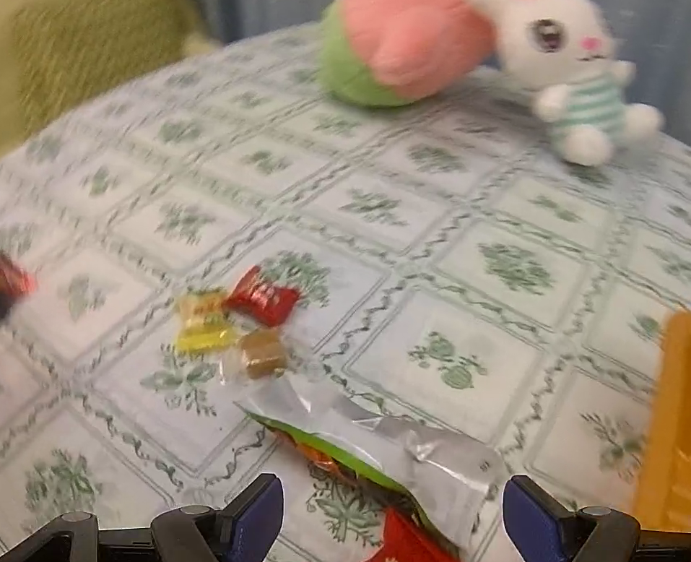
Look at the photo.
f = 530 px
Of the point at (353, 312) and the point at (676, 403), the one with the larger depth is the point at (353, 312).
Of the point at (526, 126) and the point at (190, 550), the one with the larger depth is the point at (526, 126).
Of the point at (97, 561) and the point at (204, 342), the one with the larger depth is the point at (204, 342).
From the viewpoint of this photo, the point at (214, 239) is 34.3 centimeters away.
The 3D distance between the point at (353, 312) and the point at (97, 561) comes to 23.3 centimeters.
